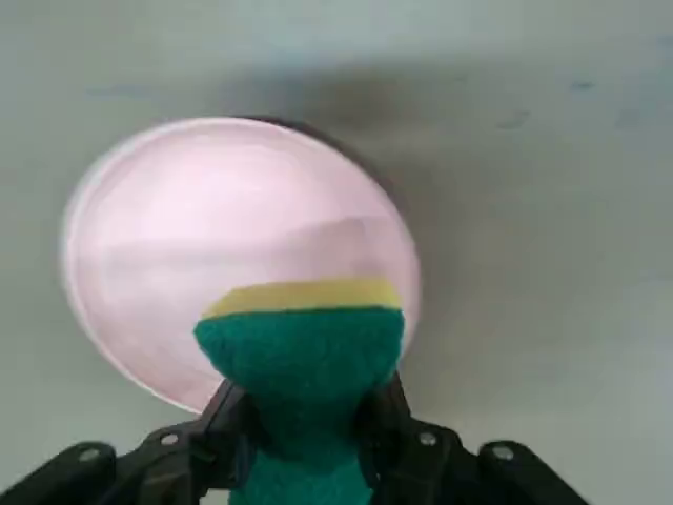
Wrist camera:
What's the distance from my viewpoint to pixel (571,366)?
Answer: Depth: 27 centimeters.
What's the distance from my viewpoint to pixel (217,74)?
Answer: Depth: 20 centimeters.
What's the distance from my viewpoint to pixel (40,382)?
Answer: Depth: 30 centimeters.
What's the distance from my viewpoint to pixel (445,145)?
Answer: Depth: 22 centimeters.
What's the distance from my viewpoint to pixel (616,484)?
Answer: Depth: 32 centimeters.
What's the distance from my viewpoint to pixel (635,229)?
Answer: Depth: 23 centimeters.
